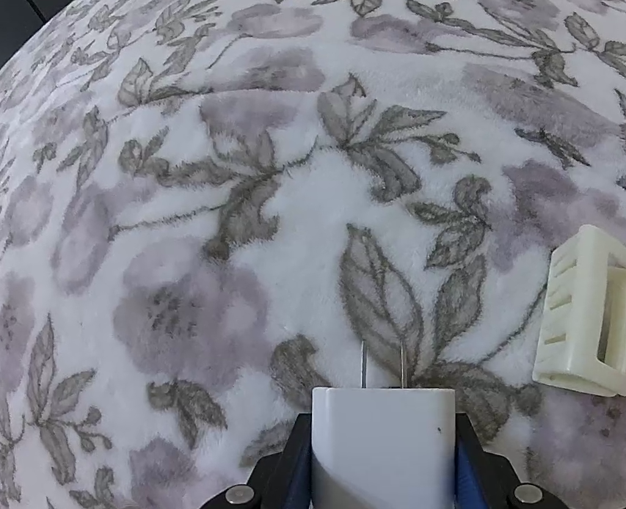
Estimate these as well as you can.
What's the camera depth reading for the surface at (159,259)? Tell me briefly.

The surface at (159,259) has a depth from the camera of 15.2 cm.

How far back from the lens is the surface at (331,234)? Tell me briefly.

Looking through the camera, the surface at (331,234) is about 14.2 cm away.

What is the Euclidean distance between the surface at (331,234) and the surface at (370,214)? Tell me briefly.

A string stretched from the surface at (331,234) to the surface at (370,214) would measure 1.7 cm.

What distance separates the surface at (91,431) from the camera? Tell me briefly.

The range from the camera to the surface at (91,431) is 13.1 cm.

